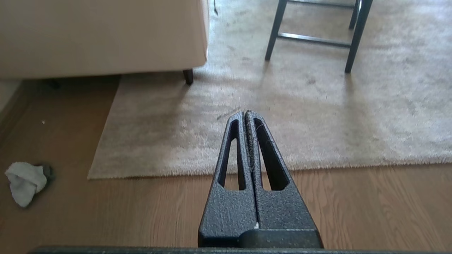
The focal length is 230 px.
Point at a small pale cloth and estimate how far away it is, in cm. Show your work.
Pixel: (24, 174)
Edges: (21, 162), (32, 196)
Size in pixels = √((32 − 21)² + (196 − 162)²) = 36 px
Physical size ≈ 12.3 cm
Depth = focal length × physical size / size in pixels = 230 × 12.3 / 36 = 78.6 cm
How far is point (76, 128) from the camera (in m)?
0.942
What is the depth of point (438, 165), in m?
0.774
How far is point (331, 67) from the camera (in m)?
1.059
